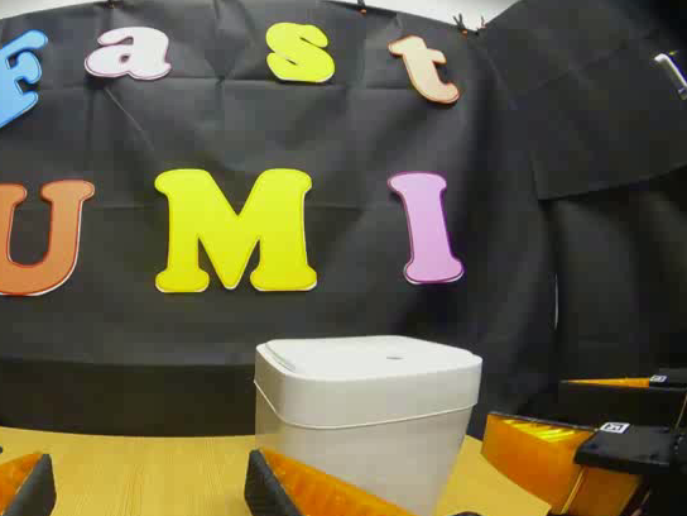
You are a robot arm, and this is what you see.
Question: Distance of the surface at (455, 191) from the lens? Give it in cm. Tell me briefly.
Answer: Around 95.7 cm.

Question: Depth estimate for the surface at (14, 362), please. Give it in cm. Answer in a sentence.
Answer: It's about 52.9 cm away.

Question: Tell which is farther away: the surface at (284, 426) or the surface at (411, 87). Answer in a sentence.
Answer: It's the surface at (411, 87).

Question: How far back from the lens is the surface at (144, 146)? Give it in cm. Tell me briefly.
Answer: 72.6 cm, roughly.

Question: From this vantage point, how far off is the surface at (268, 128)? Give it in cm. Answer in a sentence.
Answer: It's about 85.2 cm away.

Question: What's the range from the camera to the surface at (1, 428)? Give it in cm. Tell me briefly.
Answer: Depth: 47.3 cm.

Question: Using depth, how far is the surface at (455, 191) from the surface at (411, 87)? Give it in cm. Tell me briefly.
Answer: Around 32.7 cm.

